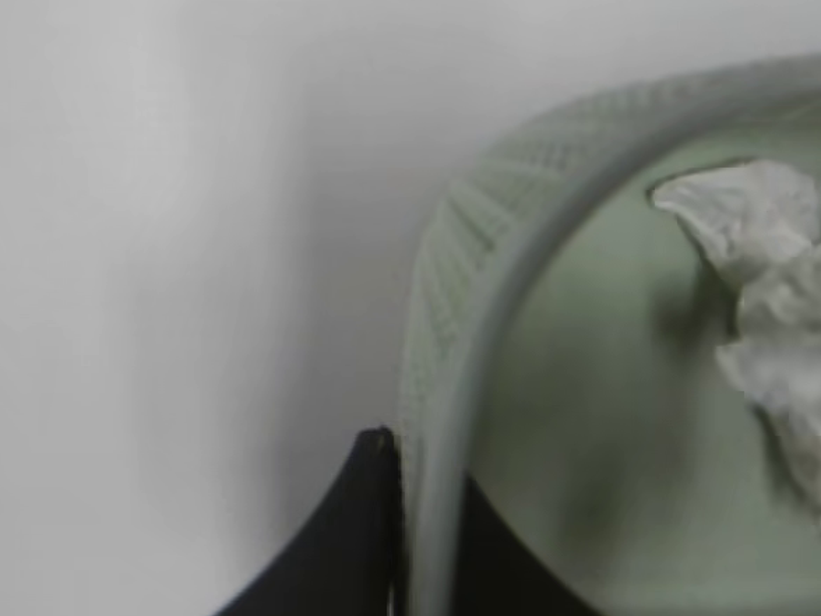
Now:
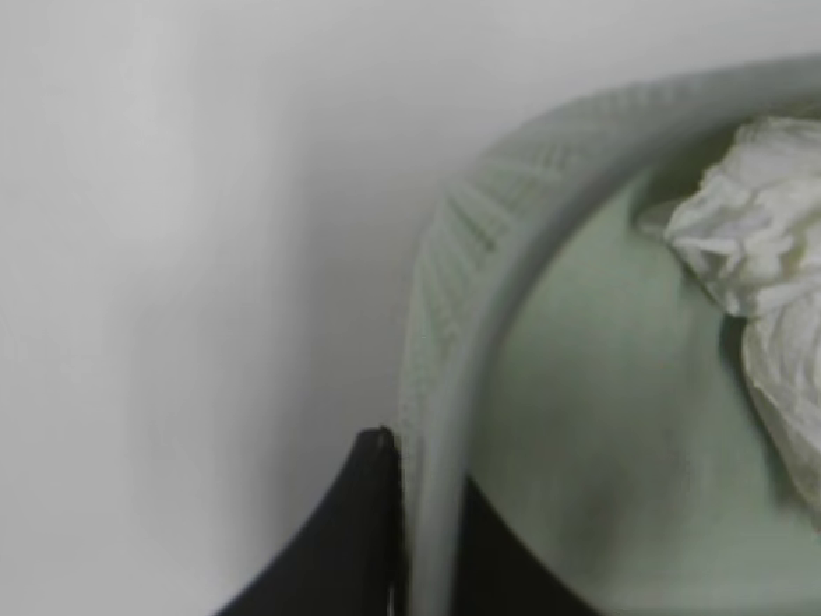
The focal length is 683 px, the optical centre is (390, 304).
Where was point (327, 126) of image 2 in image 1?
[330, 75]
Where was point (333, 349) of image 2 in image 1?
[336, 309]
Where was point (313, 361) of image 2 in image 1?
[316, 320]
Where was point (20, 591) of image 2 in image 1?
[23, 550]
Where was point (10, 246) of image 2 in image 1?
[5, 201]
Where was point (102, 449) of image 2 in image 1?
[103, 408]
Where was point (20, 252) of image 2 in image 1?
[15, 206]
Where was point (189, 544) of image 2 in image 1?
[192, 504]
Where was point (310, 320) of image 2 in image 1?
[313, 278]
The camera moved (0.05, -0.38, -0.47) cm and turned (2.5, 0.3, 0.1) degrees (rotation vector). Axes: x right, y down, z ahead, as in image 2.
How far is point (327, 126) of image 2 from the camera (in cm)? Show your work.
Same point in image 1: (330, 75)
Lens distortion: small
Corrected for the turn = (330, 75) rotated by (-2.5, -0.3, -0.1) degrees = (327, 108)
Shift in y = 108 - 126 = -18 px
Pixels from centre = 108 - 304 = -196 px
Depth = (focal length · move down - pixels from centre · move ahead) / shift = (683 · (-0.38) - (-196) · (-0.47)) / (-18) = (-259.54 - 92.12) / (-18) = -351.66 / (-18) = 19.5 cm
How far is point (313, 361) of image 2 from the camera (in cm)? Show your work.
Same point in image 1: (316, 320)
Lens distortion: small
Corrected for the turn = (316, 320) rotated by (-2.5, -0.3, -0.1) degrees = (312, 350)
Shift in y = 350 - 361 = -11 px
Pixels from centre = 350 - 304 = 46 px
Depth = (focal length · move down - pixels from centre · move ahead) / shift = (683 · (-0.38) - 46 · (-0.47)) / (-11) = (-259.54 - (-21.62)) / (-11) = -237.92 / (-11) = 21.6 cm
